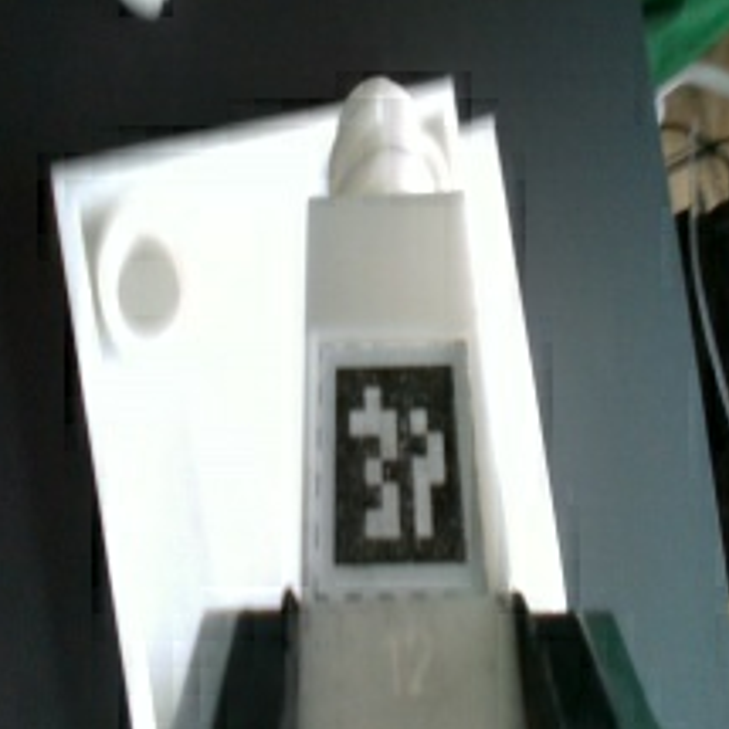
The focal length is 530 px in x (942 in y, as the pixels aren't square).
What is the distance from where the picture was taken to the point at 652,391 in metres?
0.33

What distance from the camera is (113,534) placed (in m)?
0.20

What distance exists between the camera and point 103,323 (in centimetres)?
20.8

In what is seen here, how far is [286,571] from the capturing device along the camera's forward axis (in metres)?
0.23

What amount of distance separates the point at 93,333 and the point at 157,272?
0.03 meters

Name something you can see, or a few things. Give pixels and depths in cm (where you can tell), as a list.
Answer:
- leg [395,398]
- large white square panel [188,500]: 21.5 cm

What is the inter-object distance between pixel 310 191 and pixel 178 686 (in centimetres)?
13.0

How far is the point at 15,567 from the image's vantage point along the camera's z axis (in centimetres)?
19.1

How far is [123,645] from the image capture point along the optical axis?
0.20 metres

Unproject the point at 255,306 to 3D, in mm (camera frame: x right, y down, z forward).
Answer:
(-47, -14, 231)

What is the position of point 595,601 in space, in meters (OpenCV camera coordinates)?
(0.127, 0.073, 0.294)

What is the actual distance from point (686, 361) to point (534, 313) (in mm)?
123

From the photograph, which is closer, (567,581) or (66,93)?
(66,93)

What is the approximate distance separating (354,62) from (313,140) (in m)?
0.03

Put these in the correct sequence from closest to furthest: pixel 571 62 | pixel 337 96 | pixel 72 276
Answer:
pixel 72 276, pixel 337 96, pixel 571 62

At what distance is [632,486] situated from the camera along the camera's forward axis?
313mm

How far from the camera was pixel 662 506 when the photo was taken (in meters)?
0.32

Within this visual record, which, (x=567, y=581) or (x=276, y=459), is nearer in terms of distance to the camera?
(x=276, y=459)
